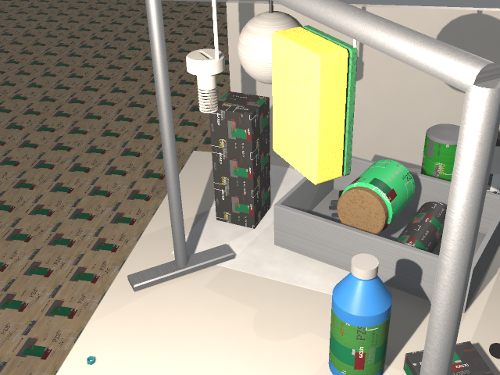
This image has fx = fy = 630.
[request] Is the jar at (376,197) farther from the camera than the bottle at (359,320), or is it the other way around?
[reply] The jar
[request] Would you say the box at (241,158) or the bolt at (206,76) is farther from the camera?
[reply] The box
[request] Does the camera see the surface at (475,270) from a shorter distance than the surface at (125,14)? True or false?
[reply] True
